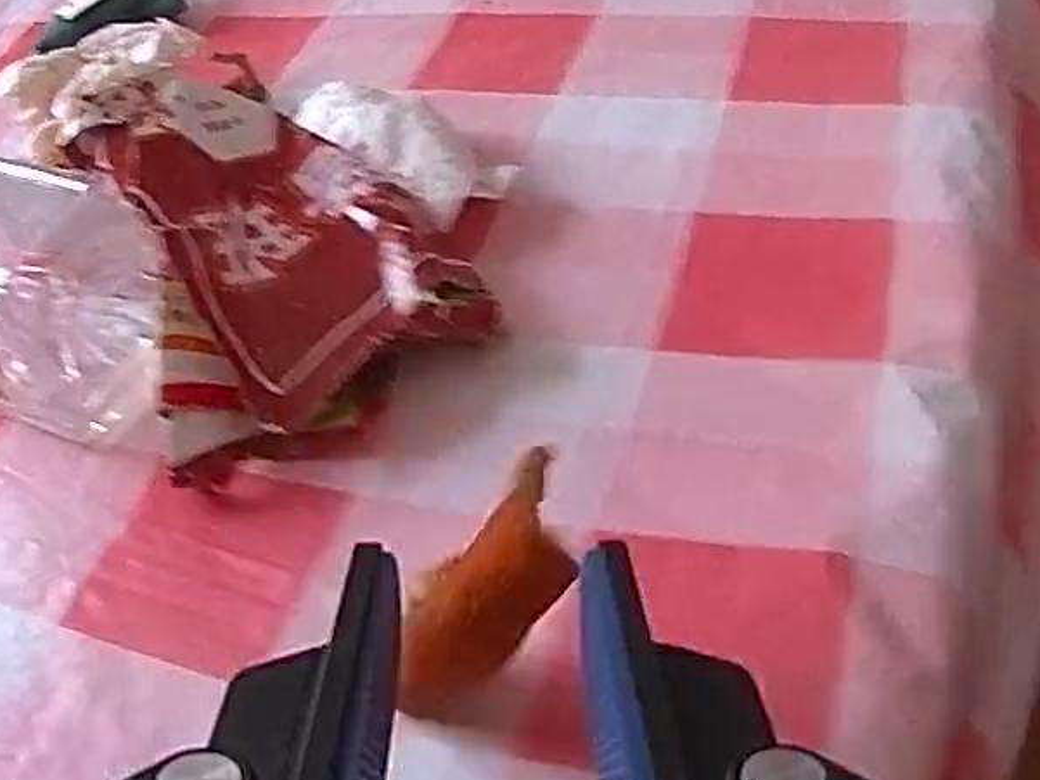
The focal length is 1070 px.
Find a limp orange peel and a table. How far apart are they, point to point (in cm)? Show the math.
Limp orange peel: pixel (480, 606), depth ≈ 16.4 cm
Table: pixel (836, 265), depth ≈ 26.2 cm
Difference in the image plane ≈ 10.8 cm
Depth difference = 26.2 - 16.4 = 9.8 cm
Distance = √(difference in the image plane² + depth difference²) = √(10.8² + 9.8²) = 14.6 cm
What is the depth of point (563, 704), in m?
0.19
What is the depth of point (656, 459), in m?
0.23
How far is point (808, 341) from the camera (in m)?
0.24
